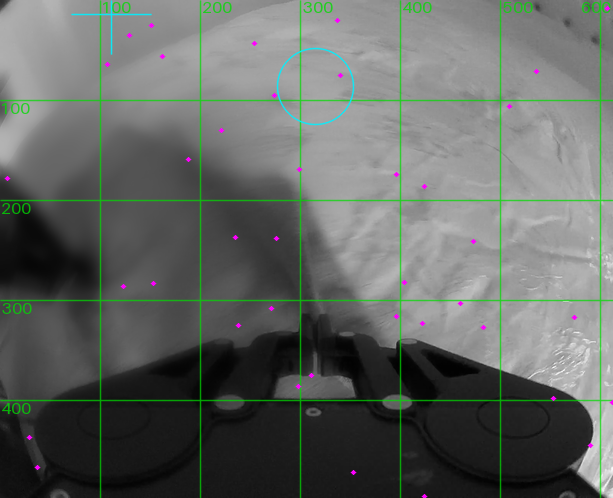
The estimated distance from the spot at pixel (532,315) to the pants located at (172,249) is 26.2 centimetres.
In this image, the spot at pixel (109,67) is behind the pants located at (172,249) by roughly 28.3 centimetres.
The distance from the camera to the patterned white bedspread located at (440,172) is 21.3 centimetres.
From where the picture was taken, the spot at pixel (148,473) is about 3.2 centimetres away.
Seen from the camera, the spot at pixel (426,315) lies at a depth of 16.2 centimetres.
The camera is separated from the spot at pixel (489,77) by 31.8 centimetres.
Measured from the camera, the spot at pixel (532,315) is 15.3 centimetres away.
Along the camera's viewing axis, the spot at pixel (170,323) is 16.5 centimetres out.
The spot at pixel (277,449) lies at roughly 4.4 centimetres from the camera.
